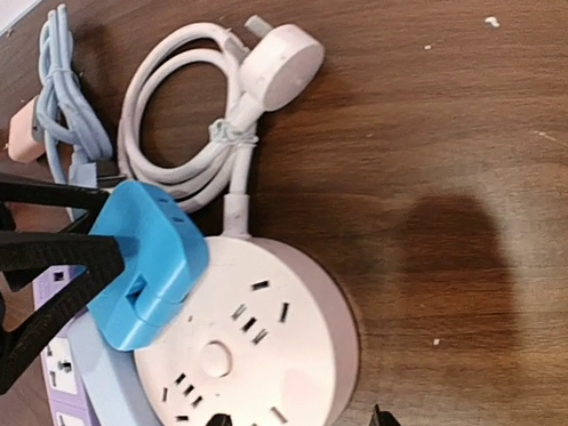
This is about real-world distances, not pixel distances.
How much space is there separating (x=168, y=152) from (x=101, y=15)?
16.5 cm

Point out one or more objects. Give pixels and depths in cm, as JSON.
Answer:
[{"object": "blue plug", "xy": [146, 258], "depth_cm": 14.6}, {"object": "round pink socket", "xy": [255, 354], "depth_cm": 13.9}]

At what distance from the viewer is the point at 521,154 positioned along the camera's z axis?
0.423ft

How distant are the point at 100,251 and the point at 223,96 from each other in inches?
4.08

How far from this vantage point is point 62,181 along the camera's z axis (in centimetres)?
21.6

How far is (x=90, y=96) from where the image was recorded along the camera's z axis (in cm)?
25.3

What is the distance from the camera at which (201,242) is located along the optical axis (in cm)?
14.8

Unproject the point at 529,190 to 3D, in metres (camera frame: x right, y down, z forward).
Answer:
(0.093, -0.009, 0.126)

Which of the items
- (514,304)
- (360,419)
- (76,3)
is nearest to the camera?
(514,304)

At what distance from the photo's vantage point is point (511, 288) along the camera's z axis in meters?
0.126

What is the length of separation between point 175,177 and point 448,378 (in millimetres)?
151

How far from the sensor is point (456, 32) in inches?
5.66

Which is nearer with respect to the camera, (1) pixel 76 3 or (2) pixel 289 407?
(2) pixel 289 407

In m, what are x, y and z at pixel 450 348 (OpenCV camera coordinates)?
(0.064, 0.052, 0.134)

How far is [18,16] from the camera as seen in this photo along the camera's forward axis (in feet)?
1.214

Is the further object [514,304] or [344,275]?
[344,275]

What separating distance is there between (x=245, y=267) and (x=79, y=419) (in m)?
0.153

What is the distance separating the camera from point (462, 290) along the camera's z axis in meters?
0.135
